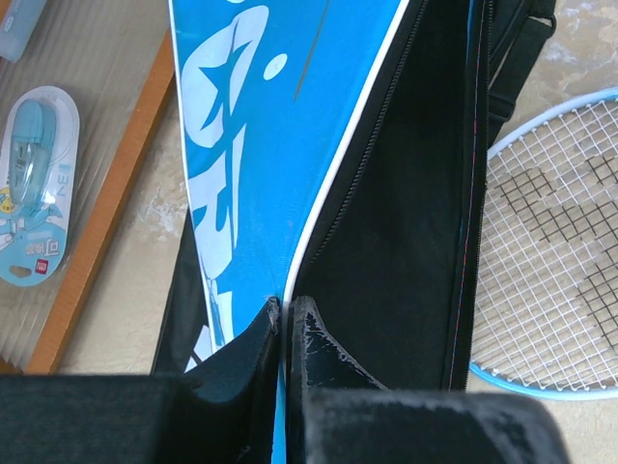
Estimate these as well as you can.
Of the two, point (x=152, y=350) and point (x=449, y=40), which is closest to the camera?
point (x=449, y=40)
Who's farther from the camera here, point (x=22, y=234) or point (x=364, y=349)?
point (x=22, y=234)
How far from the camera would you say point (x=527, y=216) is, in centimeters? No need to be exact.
29 cm
